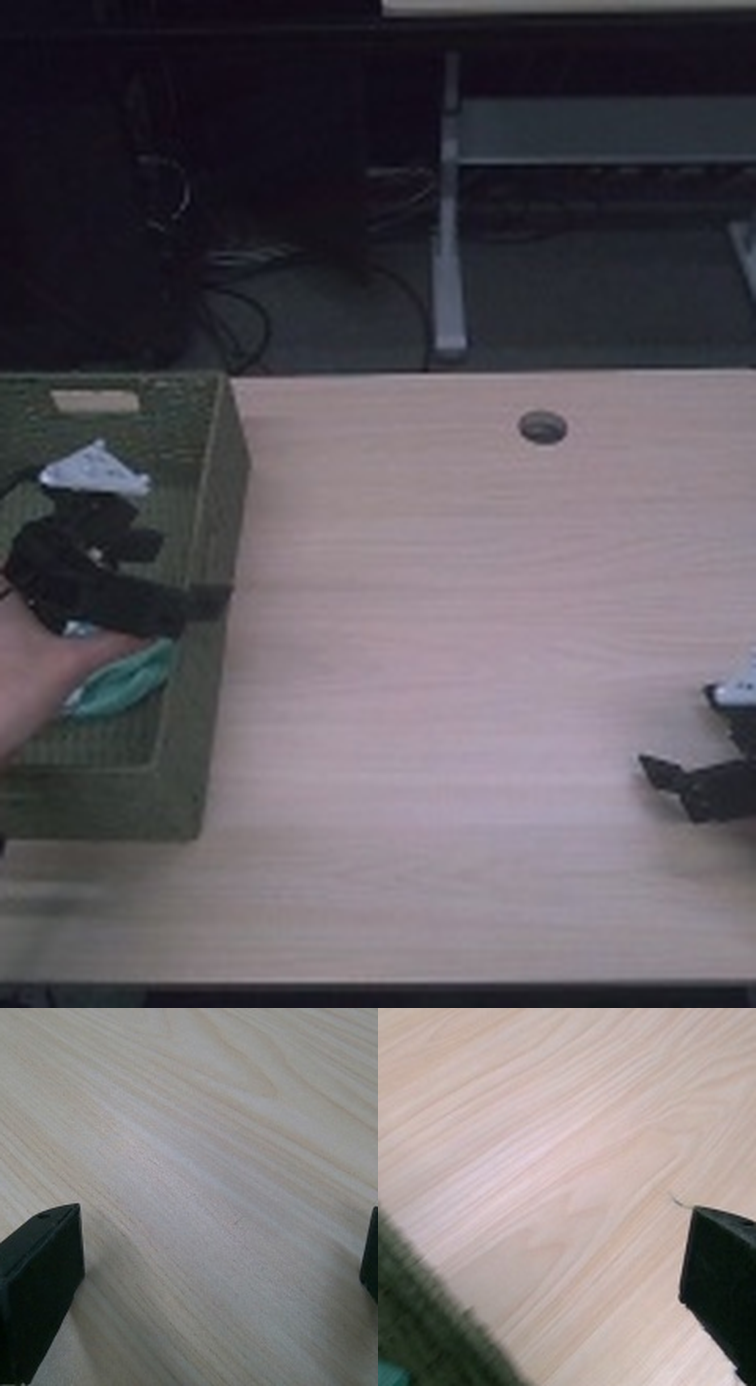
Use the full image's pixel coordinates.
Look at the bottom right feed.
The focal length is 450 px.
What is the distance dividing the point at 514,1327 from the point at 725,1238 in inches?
7.03

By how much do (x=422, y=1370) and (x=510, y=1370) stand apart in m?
0.115

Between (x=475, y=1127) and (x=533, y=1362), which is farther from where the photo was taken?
(x=475, y=1127)

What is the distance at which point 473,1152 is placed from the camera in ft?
0.962

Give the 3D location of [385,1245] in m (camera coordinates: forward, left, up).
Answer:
(0.136, 0.058, -0.016)

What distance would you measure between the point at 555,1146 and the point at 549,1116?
26mm

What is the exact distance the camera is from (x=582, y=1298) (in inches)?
10.47

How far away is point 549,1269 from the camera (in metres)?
0.269

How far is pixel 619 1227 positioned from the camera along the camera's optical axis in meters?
0.294

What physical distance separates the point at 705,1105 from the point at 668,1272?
0.144 metres

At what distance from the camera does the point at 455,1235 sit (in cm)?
26.4

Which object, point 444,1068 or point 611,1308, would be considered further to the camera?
point 444,1068

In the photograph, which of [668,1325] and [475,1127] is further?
[475,1127]

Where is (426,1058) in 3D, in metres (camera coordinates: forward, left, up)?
(0.323, 0.105, 0.104)

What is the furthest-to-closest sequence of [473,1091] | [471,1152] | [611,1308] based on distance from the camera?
[473,1091], [471,1152], [611,1308]

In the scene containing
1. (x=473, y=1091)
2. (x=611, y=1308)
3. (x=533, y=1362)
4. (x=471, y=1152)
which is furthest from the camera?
(x=473, y=1091)

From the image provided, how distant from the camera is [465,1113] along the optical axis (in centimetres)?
30.6

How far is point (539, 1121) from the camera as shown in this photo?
0.318 meters

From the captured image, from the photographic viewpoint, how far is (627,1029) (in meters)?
0.386

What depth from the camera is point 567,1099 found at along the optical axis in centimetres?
33.4

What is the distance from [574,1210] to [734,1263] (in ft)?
0.665

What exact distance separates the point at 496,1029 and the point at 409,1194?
161mm

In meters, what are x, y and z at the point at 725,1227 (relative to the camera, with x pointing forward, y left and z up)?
(0.094, -0.030, -0.006)
